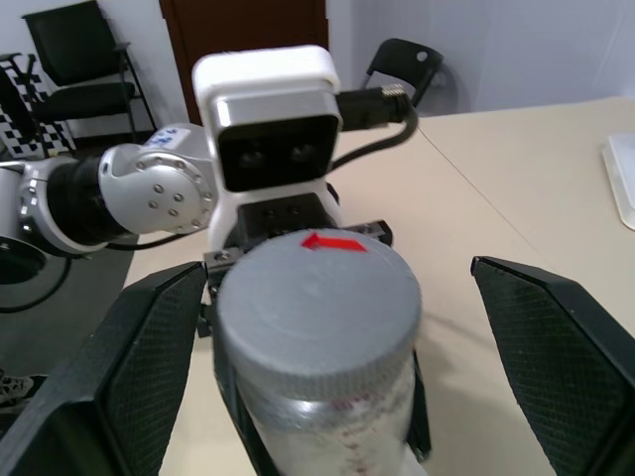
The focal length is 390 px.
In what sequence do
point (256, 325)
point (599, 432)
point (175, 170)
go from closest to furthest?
point (599, 432) < point (256, 325) < point (175, 170)

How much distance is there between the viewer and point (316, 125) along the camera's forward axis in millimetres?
129

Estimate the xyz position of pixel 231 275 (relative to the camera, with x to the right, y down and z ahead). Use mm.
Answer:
(-18, 10, 93)

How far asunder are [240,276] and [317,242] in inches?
0.83

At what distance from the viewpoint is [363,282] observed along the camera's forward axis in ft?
0.288

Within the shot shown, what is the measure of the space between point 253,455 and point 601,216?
0.494m

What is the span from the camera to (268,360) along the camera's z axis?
0.246 feet

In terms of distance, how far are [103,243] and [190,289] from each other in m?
0.214

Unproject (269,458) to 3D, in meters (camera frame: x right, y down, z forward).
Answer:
(-0.010, 0.059, 0.102)

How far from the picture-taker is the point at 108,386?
56mm

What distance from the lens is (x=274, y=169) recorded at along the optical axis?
0.149 metres

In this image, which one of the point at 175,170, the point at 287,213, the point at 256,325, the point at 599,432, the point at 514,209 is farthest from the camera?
the point at 514,209

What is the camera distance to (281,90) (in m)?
0.124

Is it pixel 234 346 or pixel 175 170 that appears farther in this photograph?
pixel 175 170

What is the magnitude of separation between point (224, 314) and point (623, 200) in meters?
0.520

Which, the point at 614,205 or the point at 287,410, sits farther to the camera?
the point at 614,205

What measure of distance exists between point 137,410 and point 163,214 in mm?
193

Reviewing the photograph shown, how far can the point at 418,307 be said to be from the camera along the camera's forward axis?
0.086m

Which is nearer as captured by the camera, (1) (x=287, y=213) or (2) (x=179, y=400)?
(2) (x=179, y=400)

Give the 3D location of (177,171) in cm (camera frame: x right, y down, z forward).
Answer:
(-7.6, -3.6, 22.8)

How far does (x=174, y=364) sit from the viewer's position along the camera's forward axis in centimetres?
7.7

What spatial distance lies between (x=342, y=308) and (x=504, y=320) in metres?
0.038

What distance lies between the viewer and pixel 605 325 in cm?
6.5
